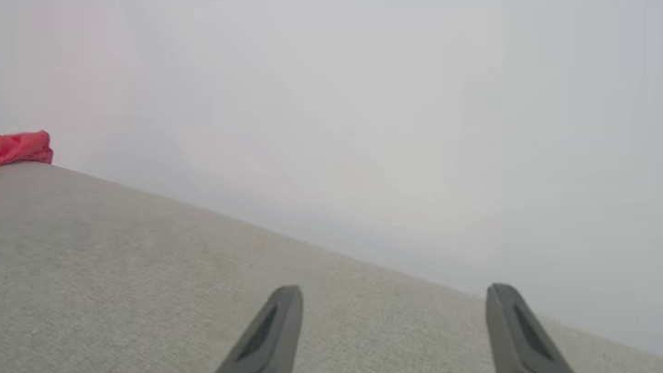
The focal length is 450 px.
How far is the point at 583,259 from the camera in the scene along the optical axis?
17.27 inches

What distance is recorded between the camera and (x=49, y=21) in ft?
2.167

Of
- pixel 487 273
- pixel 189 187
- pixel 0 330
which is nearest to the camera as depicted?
pixel 0 330

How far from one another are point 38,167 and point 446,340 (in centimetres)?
48.0

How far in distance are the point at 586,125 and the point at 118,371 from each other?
16.16 inches

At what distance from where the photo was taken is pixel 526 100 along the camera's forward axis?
411 mm

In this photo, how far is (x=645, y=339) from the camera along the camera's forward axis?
0.437 metres

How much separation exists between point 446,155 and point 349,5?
0.580 feet

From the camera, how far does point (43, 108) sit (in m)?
0.741

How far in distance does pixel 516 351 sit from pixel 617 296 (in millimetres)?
453

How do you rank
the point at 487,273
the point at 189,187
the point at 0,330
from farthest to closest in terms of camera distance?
the point at 189,187
the point at 487,273
the point at 0,330

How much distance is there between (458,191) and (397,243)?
104 mm

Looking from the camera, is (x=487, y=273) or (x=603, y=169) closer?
(x=603, y=169)

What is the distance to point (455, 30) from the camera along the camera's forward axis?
418 mm

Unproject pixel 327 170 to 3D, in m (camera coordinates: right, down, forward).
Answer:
(-0.004, -0.018, 0.544)

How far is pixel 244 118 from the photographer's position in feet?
1.873

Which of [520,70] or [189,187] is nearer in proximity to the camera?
[520,70]

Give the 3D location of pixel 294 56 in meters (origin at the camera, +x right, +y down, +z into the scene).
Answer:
(-0.039, -0.139, 0.506)

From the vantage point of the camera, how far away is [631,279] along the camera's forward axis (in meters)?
0.423

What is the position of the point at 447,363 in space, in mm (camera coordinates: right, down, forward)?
(73, 112, 273)

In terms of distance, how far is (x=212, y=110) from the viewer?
0.589 meters

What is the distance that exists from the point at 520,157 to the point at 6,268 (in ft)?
1.457

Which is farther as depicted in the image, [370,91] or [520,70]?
[370,91]
